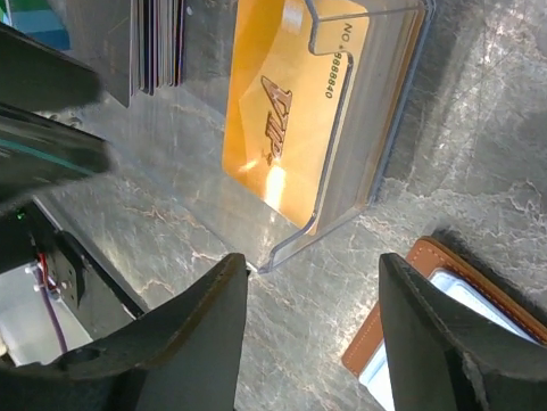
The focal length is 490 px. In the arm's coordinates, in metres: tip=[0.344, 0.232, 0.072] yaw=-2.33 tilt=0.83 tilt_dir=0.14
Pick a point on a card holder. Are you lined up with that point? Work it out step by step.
Card holder: at (431, 257)
Going straight down, the gripper lands at: (418, 200)
Offset right in the image ~ 0.012 m
Offset up in the image ~ -0.019 m
Image right, in the arm's axes = (cos(yaw), sin(yaw)) = (cos(-2.33), sin(-2.33)) = (-0.688, -0.725)
Image up, in the arm's axes = (-sin(yaw), cos(yaw)) = (0.725, -0.688)
Move = offset right * image right + offset up * image up = 0.012 * (-0.688, -0.725) + (-0.019) * (0.725, -0.688) = (-0.022, 0.004) m
Goal = tip + move = (0.344, 0.232) + (-0.022, 0.004) = (0.322, 0.236) m
Length of the move = sqrt((-0.022)**2 + 0.004**2) = 0.022 m
Lined up (within 0.02 m)? 0.022 >= 0.02, so no
